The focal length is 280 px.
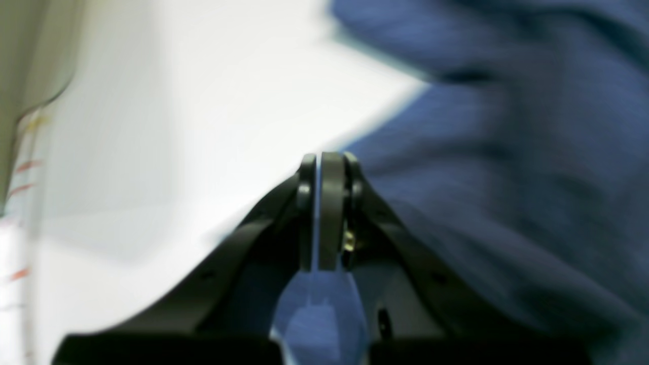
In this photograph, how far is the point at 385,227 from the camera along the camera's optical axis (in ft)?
0.261

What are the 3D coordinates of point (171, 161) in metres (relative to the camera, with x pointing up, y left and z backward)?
(0.020, 0.134, -0.232)

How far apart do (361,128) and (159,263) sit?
179 mm

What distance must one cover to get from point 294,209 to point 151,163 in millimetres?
203

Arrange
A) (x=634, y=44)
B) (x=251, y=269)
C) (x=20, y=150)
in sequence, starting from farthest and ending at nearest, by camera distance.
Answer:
(x=20, y=150)
(x=634, y=44)
(x=251, y=269)

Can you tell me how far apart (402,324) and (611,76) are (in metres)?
0.235

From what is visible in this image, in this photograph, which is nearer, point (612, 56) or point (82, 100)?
point (612, 56)

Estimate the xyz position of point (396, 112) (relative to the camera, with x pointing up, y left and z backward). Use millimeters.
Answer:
(55, -49, -205)

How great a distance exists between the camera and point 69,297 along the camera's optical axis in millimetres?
203

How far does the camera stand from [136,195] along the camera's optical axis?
0.741ft

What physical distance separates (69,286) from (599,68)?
415mm

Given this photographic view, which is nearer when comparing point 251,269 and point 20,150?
point 251,269

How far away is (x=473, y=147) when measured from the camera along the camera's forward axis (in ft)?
0.573

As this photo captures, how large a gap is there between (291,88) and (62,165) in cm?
22.6

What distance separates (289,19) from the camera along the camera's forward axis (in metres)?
0.269

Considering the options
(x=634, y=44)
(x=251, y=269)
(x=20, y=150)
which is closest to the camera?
(x=251, y=269)

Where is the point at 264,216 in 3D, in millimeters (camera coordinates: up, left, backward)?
(-10, 20, -85)

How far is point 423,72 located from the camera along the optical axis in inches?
8.46

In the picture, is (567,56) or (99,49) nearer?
(567,56)

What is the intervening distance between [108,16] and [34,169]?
184 mm

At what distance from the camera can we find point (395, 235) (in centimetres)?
7.6

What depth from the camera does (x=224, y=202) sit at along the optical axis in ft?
0.682

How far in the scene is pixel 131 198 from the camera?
8.87 inches
